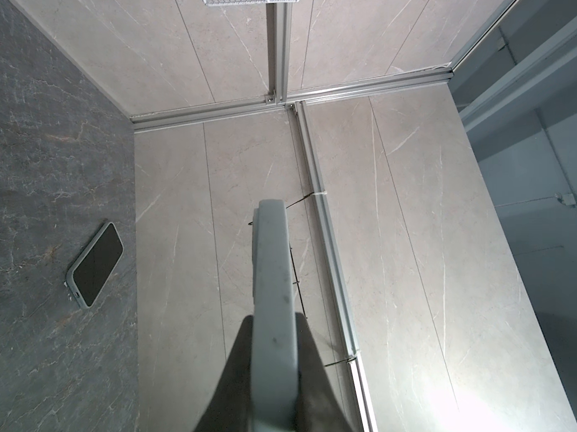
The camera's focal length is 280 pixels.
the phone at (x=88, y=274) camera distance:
48 centimeters
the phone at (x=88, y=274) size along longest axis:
15 centimeters
